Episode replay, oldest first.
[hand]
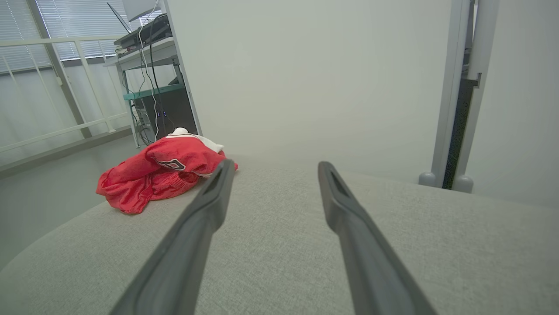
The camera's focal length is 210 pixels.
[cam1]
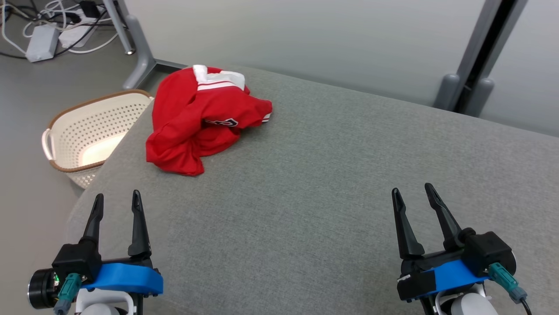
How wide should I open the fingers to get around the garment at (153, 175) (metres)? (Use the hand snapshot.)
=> 0.104 metres
